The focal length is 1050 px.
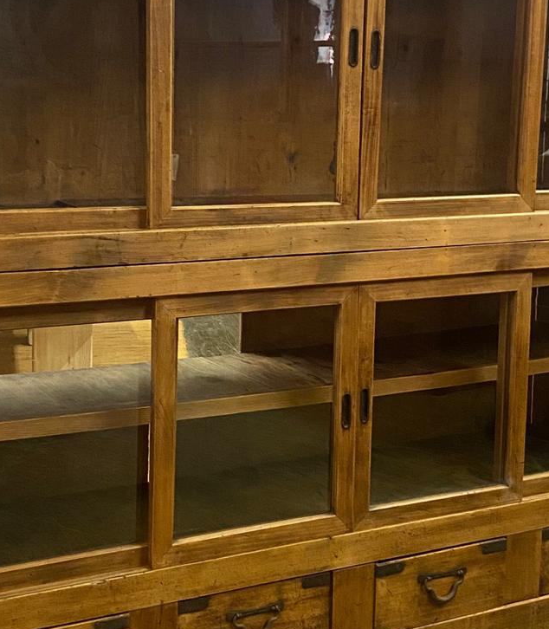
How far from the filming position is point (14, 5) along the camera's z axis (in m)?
1.72

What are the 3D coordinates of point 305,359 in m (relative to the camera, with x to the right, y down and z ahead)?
(0.06, 0.09, 2.06)

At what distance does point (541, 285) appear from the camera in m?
2.24

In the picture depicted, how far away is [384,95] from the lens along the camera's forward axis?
2106mm

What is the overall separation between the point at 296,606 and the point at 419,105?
3.37 feet

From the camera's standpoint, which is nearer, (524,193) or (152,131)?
(152,131)

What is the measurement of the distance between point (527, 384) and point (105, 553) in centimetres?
97

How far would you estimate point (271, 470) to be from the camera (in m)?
2.11

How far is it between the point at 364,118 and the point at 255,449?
0.68 m

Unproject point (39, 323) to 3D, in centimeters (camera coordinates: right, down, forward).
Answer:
(-40, 1, 181)

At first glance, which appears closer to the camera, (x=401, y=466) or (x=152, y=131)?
(x=152, y=131)

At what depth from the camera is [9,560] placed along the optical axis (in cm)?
187

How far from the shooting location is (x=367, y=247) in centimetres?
201

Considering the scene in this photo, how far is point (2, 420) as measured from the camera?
5.98 feet

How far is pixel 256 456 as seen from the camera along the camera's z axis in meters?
2.10

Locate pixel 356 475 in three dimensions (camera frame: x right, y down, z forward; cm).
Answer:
(16, 31, 211)

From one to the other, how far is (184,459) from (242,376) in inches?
7.6

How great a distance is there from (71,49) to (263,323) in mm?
626

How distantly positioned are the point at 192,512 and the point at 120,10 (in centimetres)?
93

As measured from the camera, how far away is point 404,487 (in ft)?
7.29

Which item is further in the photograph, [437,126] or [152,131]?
[437,126]
